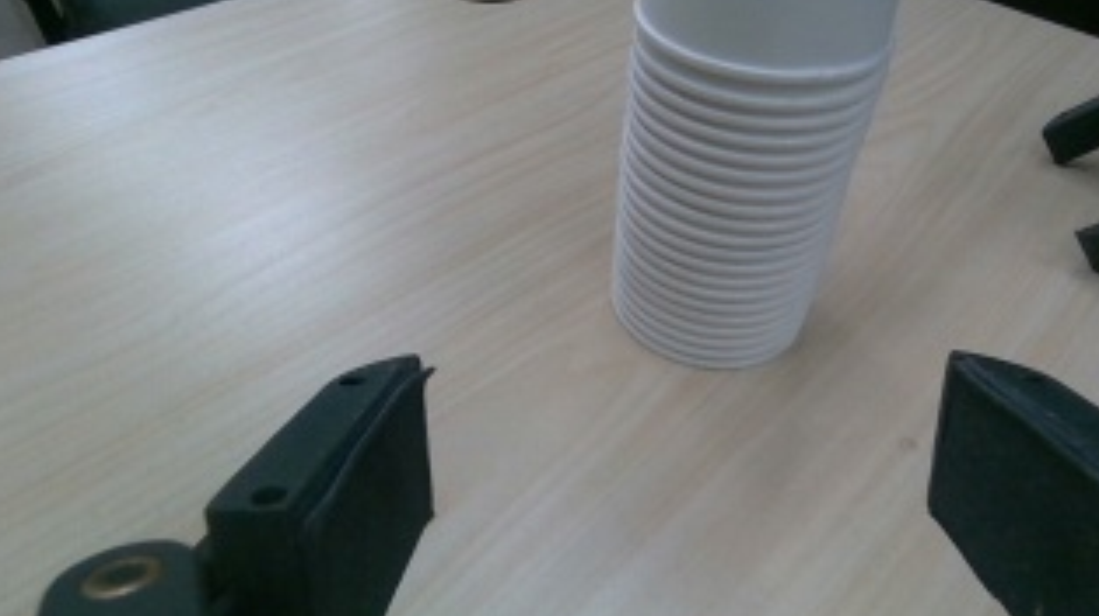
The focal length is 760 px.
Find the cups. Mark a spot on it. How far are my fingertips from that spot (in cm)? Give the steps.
Where the fingertips would meet: pixel (674, 404), depth ≈ 11.4 cm
Cups: pixel (754, 159), depth ≈ 20.3 cm
Ahead = object depth - fingertip depth = 20.3 - 11.4 = 8.9 cm
Right of the fingertips ≈ 2.9 cm
Down from the fingertips ≈ -6.0 cm
Distance = √(ahead² + right² + down²) = √(8.9² + 2.9² + (-6.0)²) = 11.1 cm
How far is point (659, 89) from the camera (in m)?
0.206
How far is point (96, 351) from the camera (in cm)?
25.1
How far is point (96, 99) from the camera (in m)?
0.359
